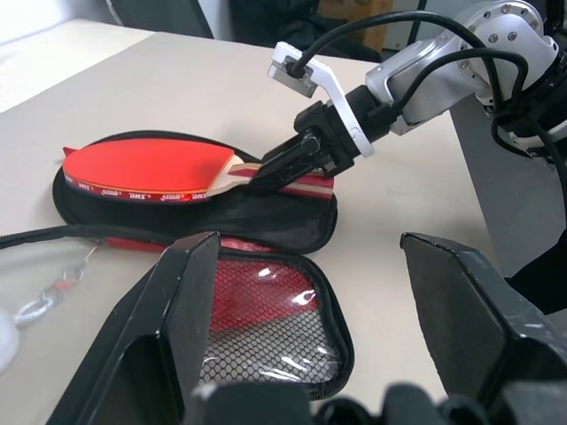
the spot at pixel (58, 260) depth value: 0.279 meters
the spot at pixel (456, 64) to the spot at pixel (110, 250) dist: 0.311 meters
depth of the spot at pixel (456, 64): 0.250 meters
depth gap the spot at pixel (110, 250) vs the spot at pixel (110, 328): 0.228 meters
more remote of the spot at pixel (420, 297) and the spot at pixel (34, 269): the spot at pixel (34, 269)
